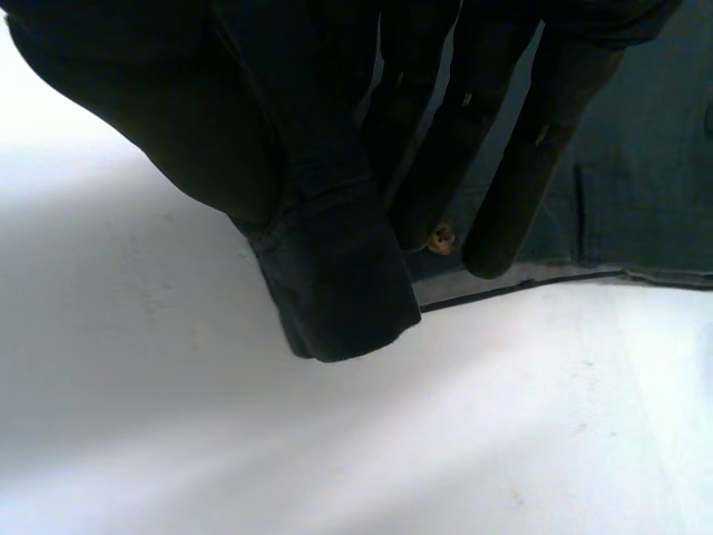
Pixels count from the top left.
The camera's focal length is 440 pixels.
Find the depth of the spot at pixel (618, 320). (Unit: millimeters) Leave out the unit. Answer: 252
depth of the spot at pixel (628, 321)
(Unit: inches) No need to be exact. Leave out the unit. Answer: 10
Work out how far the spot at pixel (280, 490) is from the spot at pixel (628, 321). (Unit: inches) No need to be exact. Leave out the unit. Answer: 8
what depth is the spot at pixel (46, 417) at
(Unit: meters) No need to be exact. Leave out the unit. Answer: 0.15
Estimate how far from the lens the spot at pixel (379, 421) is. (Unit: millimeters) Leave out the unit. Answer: 187
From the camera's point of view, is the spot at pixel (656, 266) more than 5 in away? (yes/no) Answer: Yes
